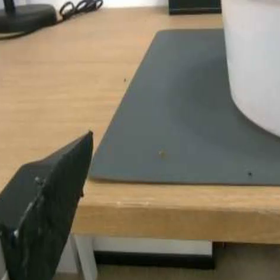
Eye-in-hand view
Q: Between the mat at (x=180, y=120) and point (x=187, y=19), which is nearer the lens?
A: the mat at (x=180, y=120)
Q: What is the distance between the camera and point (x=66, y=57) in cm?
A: 49.2 centimetres
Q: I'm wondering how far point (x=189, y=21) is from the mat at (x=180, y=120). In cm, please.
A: 37.6 centimetres
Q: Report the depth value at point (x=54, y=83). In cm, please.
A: 40.7 centimetres
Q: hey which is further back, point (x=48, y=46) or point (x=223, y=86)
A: point (x=48, y=46)
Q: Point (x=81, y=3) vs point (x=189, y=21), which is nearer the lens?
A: point (x=189, y=21)
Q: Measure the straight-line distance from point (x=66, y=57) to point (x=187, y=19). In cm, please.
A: 28.3 centimetres
